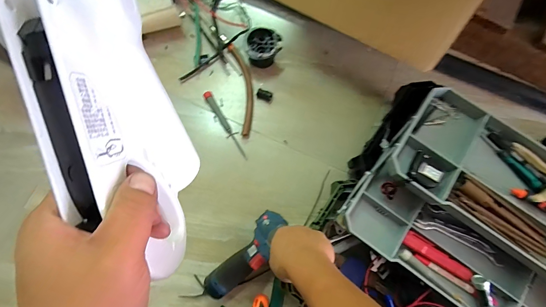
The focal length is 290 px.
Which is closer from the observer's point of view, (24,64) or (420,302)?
(24,64)

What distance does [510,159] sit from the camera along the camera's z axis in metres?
0.460

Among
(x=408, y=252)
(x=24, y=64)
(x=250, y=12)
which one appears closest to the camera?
(x=24, y=64)

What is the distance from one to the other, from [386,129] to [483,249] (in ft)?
0.835

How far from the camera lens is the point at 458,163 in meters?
0.437

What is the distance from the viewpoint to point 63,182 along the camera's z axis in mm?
155

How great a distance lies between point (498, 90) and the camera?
66.3 cm

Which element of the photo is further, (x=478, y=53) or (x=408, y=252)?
(x=478, y=53)

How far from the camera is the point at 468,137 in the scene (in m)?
0.463

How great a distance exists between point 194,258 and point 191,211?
93mm

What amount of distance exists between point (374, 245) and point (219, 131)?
15.13 inches

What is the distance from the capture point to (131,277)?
144 mm

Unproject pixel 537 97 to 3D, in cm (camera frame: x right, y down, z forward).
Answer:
(58.3, -12.4, 63.0)

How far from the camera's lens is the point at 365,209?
47.7 cm

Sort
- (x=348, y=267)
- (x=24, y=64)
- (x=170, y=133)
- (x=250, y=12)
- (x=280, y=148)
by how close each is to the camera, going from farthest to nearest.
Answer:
(x=250, y=12)
(x=280, y=148)
(x=348, y=267)
(x=170, y=133)
(x=24, y=64)

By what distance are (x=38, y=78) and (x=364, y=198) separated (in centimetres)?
45.1

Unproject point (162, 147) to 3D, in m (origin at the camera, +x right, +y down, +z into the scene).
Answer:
(-0.091, -0.005, 0.234)

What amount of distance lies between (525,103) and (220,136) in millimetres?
692

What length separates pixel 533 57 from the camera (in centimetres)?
62.2

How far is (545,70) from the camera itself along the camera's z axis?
2.118 ft

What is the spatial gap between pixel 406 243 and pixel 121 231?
1.420 ft

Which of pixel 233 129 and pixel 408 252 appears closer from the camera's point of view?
pixel 408 252

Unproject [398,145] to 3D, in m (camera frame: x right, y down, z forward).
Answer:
(0.191, -0.012, 0.433)
